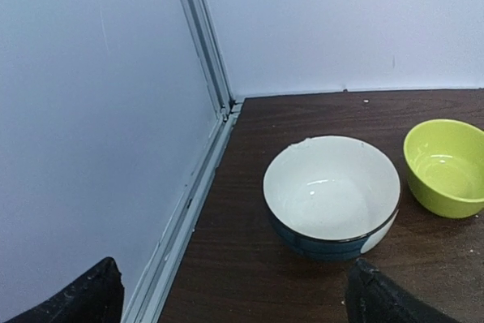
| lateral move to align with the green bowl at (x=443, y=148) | right 0.23 metres |
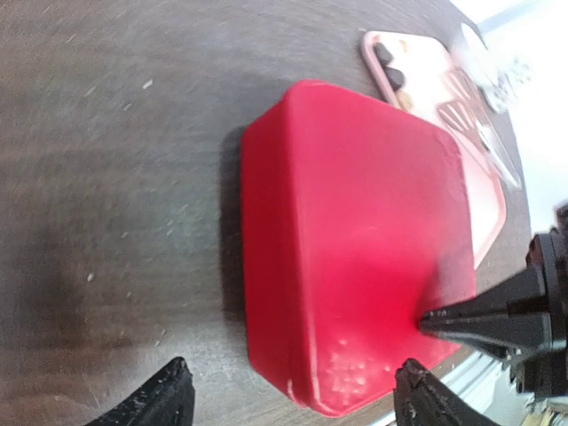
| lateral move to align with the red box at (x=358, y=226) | right 0.03 metres |
